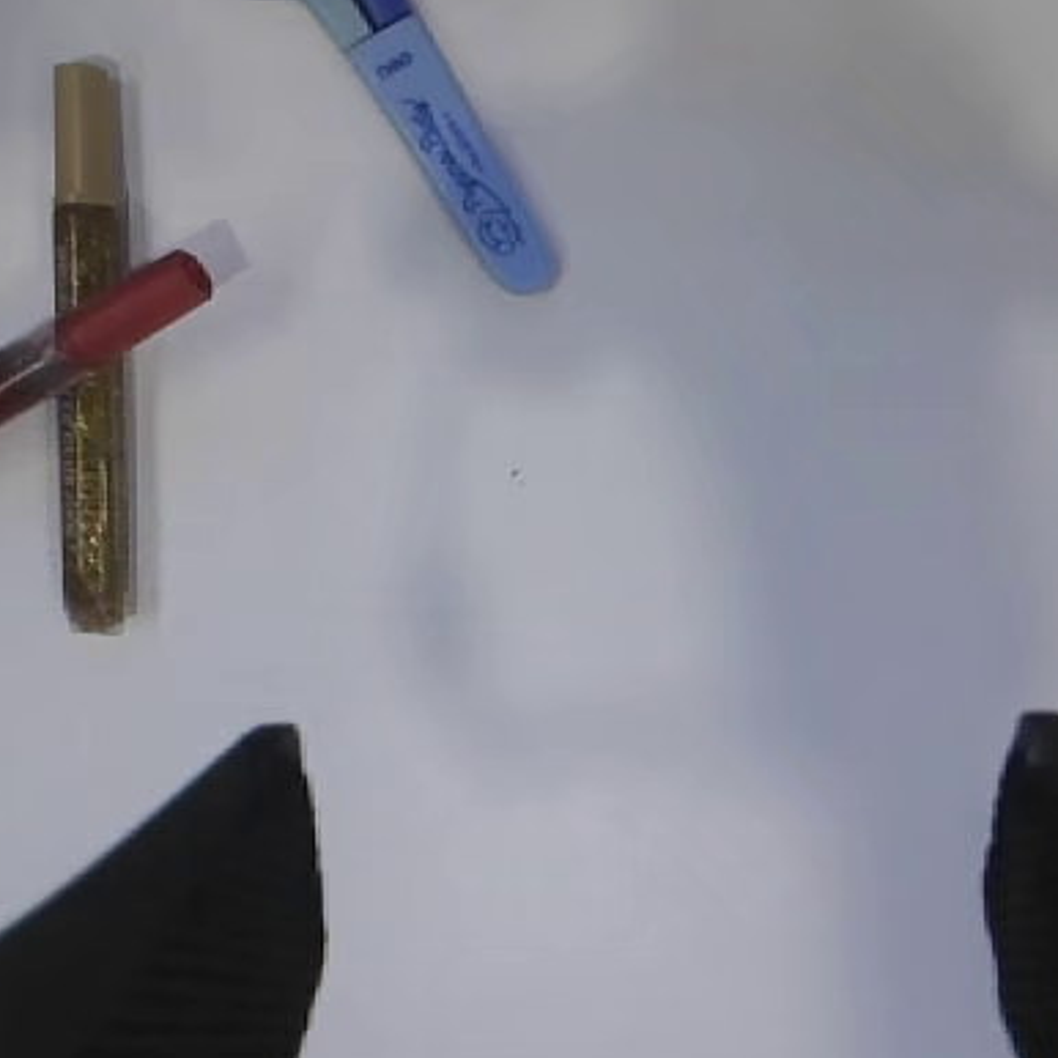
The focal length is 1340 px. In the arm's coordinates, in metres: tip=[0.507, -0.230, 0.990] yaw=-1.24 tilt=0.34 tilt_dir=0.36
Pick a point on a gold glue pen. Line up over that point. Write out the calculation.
Gold glue pen: at (94, 423)
Spot straight below the gripper: (643, 506)
Gap right in the picture ≈ -0.125 m
Gap up in the picture ≈ 0.022 m
Picture right, in the arm's axes = (cos(yaw), sin(yaw)) = (cos(-1.24), sin(-1.24)) = (0.325, -0.946)
Picture up, in the arm's axes = (-sin(yaw), cos(yaw)) = (0.946, 0.325)
Move = gap right × picture right + gap up × picture up = -0.125 × (0.325, -0.946) + 0.022 × (0.946, 0.325) = (-0.020, 0.125) m
New position = tip + move = (0.507, -0.230) + (-0.020, 0.125) = (0.487, -0.105) m
Length of the move = √((-0.020)² + 0.125²) = 0.127 m
Lined up before moving (within 0.02 m)? 0.127 ≥ 0.02, so no
